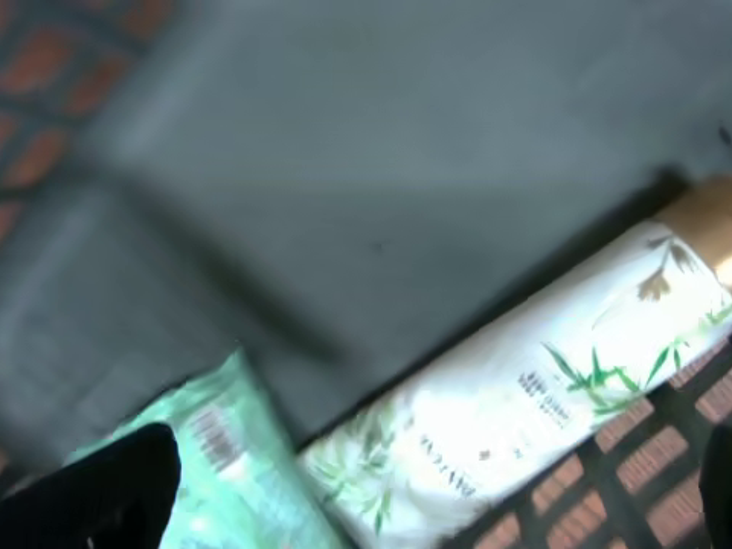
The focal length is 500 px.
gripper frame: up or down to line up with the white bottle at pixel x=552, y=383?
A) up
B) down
B

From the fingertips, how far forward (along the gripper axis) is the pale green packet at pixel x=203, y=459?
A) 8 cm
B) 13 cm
A

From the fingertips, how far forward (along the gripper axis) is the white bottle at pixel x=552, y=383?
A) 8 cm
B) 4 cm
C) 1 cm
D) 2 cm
A

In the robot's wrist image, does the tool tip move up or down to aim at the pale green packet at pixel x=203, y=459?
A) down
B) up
A

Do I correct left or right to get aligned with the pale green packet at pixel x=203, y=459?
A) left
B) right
A

